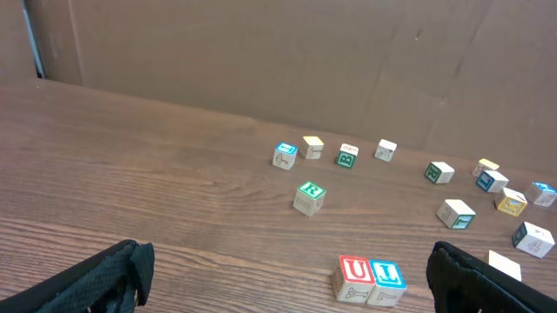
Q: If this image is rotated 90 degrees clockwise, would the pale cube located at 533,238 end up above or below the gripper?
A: below
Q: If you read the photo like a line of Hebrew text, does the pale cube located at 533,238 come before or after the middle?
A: before
